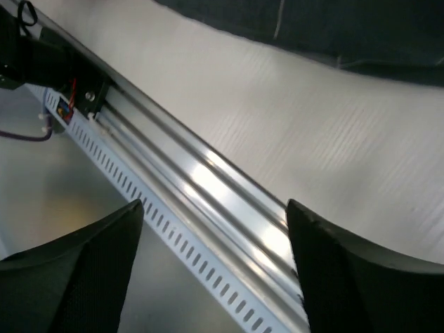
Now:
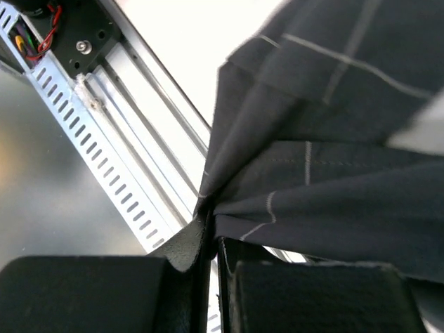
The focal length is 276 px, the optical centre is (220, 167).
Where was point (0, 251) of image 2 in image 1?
hidden
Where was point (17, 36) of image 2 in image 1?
[59, 108]
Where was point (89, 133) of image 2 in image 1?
[104, 154]
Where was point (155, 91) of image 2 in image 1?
[136, 107]
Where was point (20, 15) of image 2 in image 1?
[59, 95]
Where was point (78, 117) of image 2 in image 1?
[96, 145]
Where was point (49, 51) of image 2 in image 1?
[75, 109]
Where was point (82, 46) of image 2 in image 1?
[89, 95]
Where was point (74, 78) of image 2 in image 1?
[88, 117]
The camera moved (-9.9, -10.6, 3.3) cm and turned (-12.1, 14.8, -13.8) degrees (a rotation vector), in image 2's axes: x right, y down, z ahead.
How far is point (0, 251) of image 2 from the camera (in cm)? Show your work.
In image 1: hidden, so can't triangulate
Estimated depth ~ 35.2 cm
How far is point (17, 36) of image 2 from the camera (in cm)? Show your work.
In image 1: (59, 108)
Lens distortion: small
With the camera's turn undone = (59, 108) rotated by (12.1, -14.8, 13.8) degrees = (-45, -40)
Disparity in y = -40 - 36 = -76 px
Pixels from centre = -40 - 167 = -207 px
Depth = (focal length * move down - pixels from centre * move ahead) / disparity = (276 * (-10.6) - (-207) * 3.3) / (-76) = (-2925.6 - (-683.1)) / (-76) = -2242.5 / (-76) = 29.5 cm
